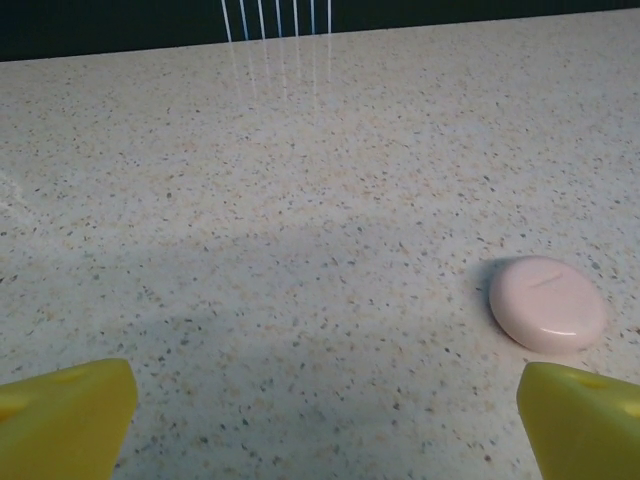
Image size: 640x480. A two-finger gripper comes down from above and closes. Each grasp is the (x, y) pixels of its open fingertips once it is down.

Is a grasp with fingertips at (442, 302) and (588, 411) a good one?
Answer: No

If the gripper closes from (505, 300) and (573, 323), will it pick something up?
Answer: No

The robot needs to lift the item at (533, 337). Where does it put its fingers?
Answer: [[474, 268], [617, 360]]

